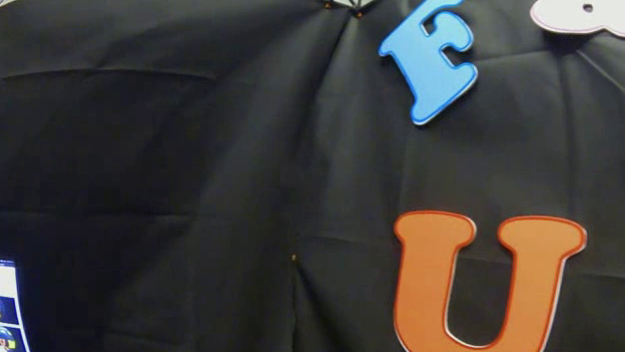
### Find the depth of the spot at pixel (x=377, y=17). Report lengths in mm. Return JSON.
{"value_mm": 762}

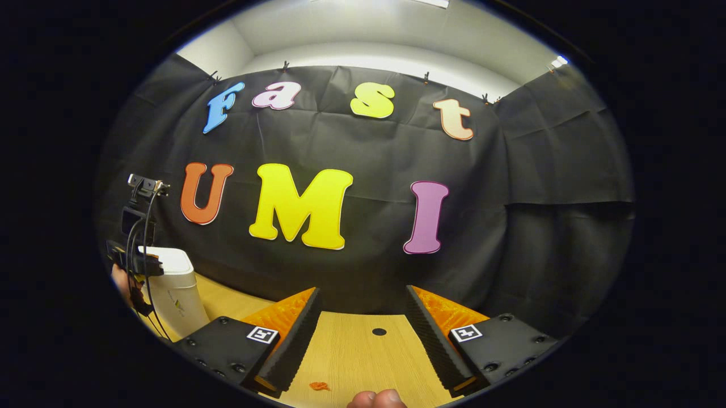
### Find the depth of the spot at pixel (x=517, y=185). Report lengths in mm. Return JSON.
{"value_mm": 605}

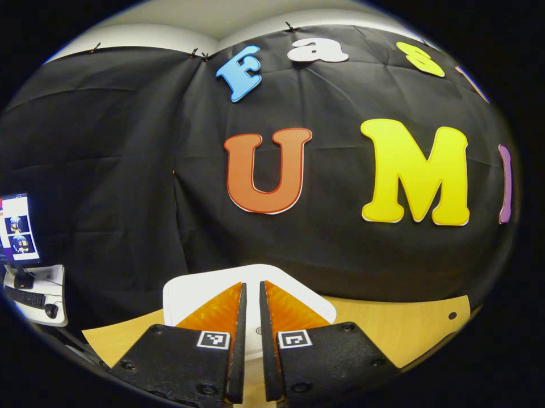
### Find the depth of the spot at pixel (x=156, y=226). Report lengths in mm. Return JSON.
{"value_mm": 648}

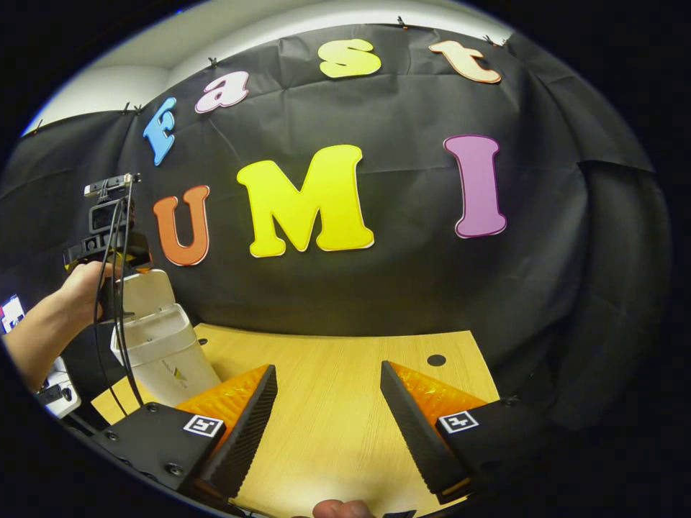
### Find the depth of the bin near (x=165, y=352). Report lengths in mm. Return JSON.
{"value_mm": 313}

